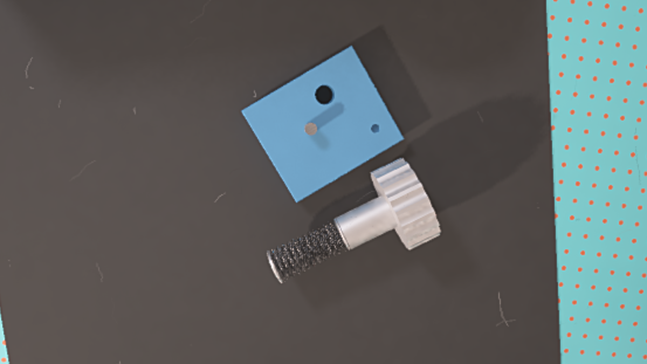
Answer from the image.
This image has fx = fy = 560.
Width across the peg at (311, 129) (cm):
0.7 centimetres
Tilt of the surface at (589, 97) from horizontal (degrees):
0 degrees
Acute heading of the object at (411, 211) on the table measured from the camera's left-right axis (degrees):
25 degrees
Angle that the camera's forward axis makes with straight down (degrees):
9 degrees
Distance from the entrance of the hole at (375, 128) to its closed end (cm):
0.3 centimetres
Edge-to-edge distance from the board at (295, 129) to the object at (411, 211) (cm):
0.8 centimetres
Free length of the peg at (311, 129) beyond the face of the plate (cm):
1.1 centimetres
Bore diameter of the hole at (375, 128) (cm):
0.5 centimetres
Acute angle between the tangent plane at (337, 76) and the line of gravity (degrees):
90 degrees
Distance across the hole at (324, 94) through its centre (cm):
1.1 centimetres
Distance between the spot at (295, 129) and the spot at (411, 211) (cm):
8.0 centimetres
